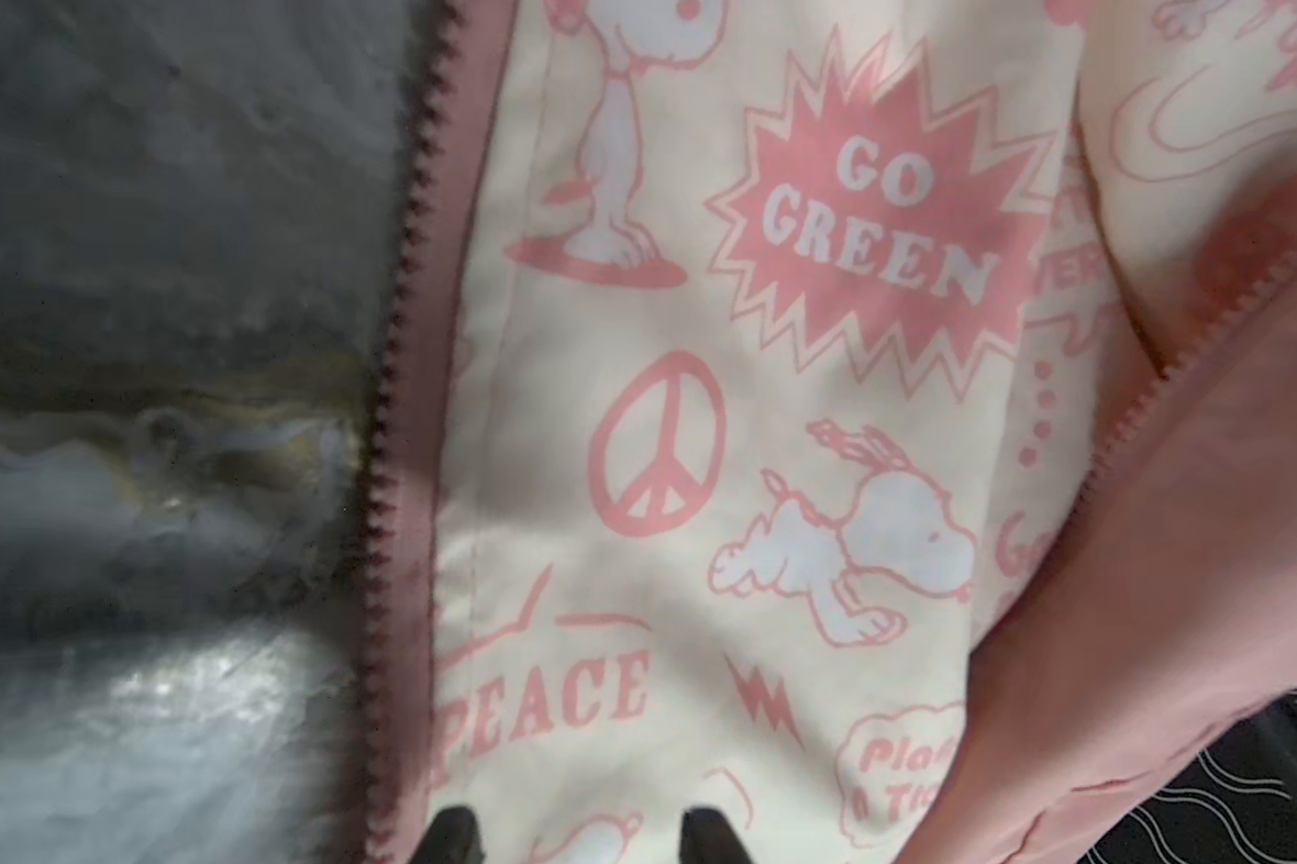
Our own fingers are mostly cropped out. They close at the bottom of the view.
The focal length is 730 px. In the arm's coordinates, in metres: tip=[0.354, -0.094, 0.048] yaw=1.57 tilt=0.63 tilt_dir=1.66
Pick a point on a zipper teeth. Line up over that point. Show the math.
Zipper teeth: pixel (398, 350)
Going straight down, the gripper lands at: (470, 710)
Offset right in the picture ≈ -0.003 m
Offset up in the picture ≈ 0.055 m
Picture right, in the arm's axes = (cos(yaw), sin(yaw)) = (cos(1.57), sin(1.57)) = (0.001, 1.000)
Picture up, in the arm's axes = (-sin(yaw), cos(yaw)) = (-1.000, 0.001)
Move = offset right * picture right + offset up * picture up = -0.003 * (0.001, 1.000) + 0.055 * (-1.000, 0.001) = (-0.055, -0.003) m
New position = tip + move = (0.354, -0.094) + (-0.055, -0.003) = (0.299, -0.097) m
Length of the move = sqrt((-0.055)^2 + (-0.003)^2) = 0.055 m
Lined up already (within 0.02 m)? 0.055 >= 0.02, so no
